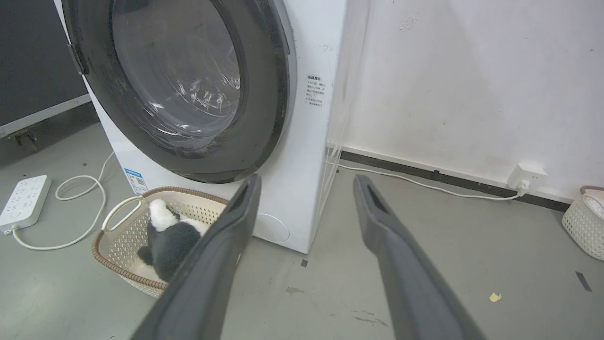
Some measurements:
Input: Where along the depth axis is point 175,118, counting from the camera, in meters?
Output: Approx. 0.538 m.
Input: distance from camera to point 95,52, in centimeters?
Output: Approx. 45.4 cm.
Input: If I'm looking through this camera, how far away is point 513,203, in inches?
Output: Approx. 34.7 in.
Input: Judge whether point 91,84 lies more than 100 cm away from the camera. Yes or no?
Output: No.
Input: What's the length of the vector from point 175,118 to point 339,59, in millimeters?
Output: Approx. 405 mm.
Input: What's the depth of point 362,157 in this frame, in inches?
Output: Approx. 40.1 in.
